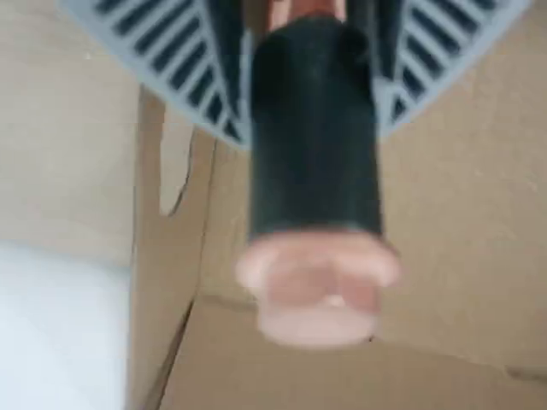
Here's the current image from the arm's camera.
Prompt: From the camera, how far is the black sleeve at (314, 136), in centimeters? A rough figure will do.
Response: 10 centimeters.

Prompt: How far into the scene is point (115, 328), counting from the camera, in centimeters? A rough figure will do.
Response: 20 centimeters.

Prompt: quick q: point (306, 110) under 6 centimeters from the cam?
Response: Nope.

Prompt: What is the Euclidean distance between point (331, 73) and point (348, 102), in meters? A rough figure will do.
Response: 0.01 meters.

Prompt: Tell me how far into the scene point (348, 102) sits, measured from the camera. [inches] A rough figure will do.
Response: 4 inches.

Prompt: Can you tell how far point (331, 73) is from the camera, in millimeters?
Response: 107 millimeters.

